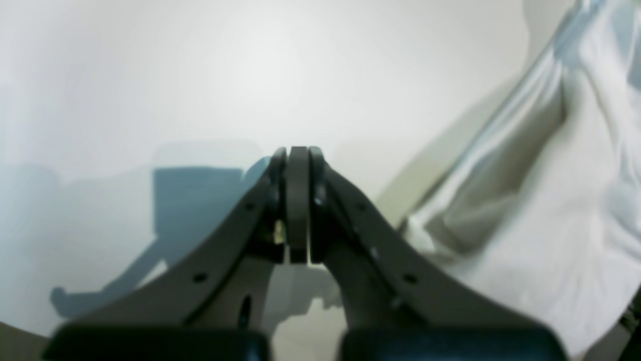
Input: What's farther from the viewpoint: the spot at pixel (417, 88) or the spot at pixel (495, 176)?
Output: The spot at pixel (495, 176).
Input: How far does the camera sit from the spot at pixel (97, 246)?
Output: 125 millimeters.
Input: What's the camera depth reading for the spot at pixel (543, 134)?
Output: 184 millimeters.
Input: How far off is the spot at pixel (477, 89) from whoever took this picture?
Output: 168 millimeters.
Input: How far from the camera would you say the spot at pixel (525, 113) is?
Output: 180 millimeters.
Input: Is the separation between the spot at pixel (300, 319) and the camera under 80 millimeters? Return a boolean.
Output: False
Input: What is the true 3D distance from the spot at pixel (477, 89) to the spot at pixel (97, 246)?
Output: 221 millimeters.
